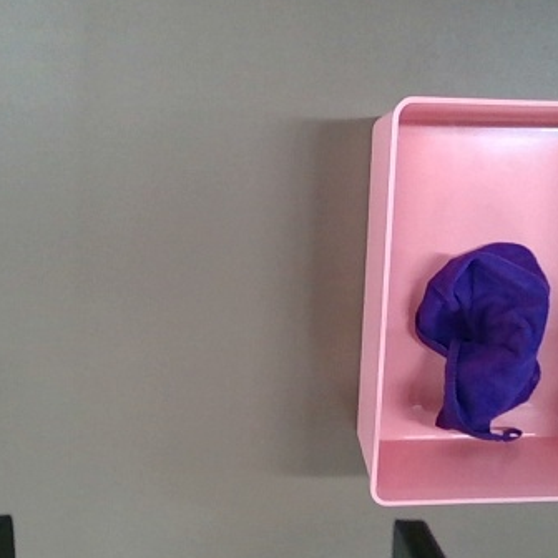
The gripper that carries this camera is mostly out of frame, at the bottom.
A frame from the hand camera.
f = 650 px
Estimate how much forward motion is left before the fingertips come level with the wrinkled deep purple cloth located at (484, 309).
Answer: 38.7 centimeters.
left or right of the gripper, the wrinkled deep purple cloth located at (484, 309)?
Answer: Going by the photo, right.
